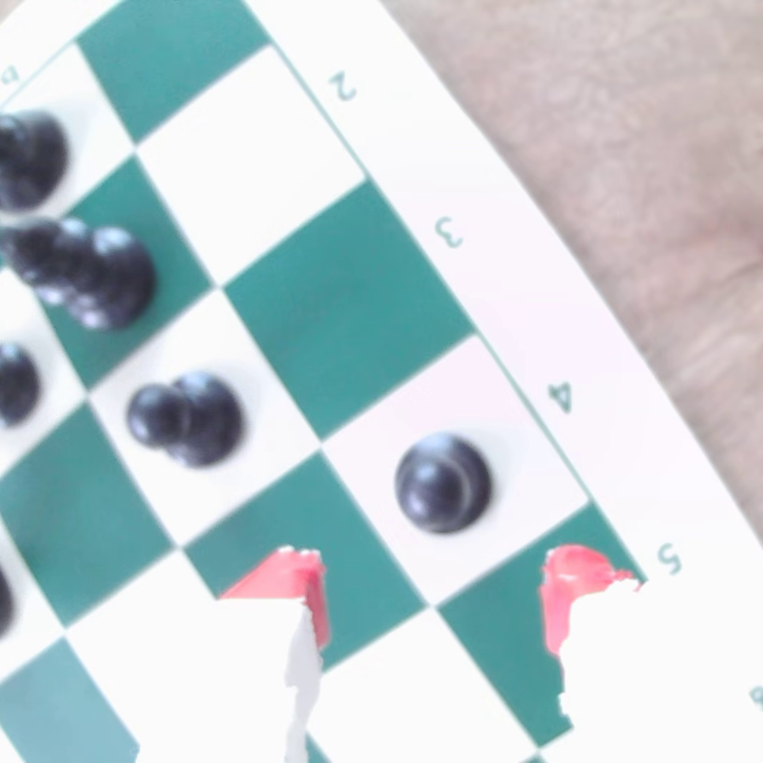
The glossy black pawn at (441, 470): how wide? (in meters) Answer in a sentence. A grasp on the glossy black pawn at (441, 470) requires a jaw opening of about 0.017 m.
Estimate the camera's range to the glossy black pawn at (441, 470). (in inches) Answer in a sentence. The estimated depth of the glossy black pawn at (441, 470) from the camera is 5.9 in.
